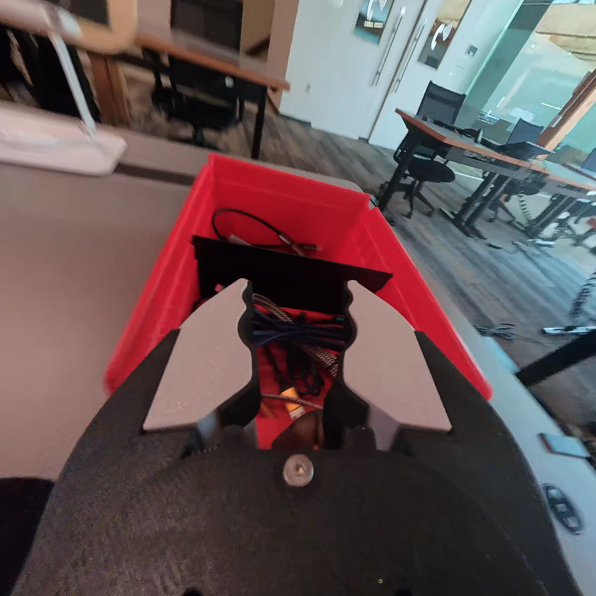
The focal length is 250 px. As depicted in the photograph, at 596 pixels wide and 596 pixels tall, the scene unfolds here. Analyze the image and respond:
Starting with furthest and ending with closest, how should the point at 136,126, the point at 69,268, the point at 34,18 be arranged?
1. the point at 136,126
2. the point at 34,18
3. the point at 69,268

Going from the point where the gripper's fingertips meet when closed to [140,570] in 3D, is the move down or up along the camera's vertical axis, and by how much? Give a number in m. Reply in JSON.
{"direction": "down", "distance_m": 0.050}

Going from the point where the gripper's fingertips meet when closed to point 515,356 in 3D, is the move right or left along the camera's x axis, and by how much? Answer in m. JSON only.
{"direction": "right", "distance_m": 1.302}

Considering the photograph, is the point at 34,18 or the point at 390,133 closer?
the point at 34,18

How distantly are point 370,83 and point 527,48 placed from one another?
7.174 ft

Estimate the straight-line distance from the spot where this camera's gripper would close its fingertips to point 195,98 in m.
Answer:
1.817

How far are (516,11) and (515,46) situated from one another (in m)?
0.504

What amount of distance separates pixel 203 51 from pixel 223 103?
39.2cm

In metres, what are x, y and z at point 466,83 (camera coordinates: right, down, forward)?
(2.836, -3.598, 4.203)

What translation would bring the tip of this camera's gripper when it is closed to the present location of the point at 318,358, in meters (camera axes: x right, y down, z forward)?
(0.020, 0.066, 0.093)

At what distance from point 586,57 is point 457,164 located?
5.849 ft

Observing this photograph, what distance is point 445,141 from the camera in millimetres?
1746

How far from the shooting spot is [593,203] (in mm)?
3052

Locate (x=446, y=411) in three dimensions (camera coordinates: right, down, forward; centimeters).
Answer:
(3.9, 3.0, 6.5)

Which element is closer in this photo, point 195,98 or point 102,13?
point 102,13

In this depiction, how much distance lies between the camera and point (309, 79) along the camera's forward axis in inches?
146.65

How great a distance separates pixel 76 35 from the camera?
0.299 m

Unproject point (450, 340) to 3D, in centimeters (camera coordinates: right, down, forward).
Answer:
(11.5, 3.2, 19.0)

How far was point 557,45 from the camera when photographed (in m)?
3.406

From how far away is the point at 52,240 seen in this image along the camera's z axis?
27.3cm

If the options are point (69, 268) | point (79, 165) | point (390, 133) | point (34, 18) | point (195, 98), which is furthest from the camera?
point (390, 133)

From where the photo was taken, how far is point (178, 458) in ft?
0.181

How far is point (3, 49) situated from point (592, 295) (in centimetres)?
487.8

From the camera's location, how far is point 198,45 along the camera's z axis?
1.426 m

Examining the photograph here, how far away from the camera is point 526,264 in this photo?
2.572 metres

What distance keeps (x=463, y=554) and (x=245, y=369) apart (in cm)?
5.9
